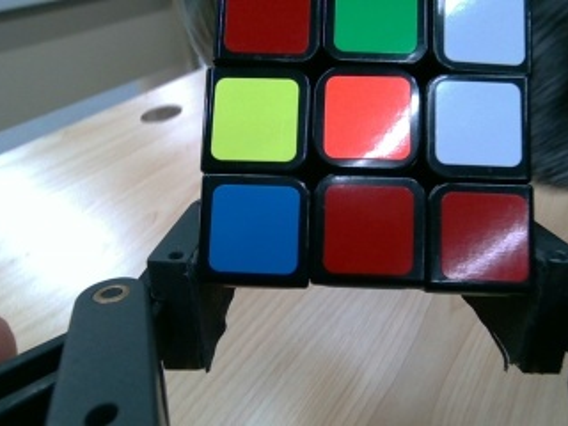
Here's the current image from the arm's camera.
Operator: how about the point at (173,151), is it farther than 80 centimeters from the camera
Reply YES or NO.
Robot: NO.
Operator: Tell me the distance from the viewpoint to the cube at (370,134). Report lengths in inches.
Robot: 2.8
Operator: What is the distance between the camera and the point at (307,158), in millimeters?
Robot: 73
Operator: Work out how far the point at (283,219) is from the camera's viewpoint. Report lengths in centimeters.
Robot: 7.2
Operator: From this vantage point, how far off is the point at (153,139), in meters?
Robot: 0.414
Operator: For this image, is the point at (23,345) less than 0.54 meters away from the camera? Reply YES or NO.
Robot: YES.
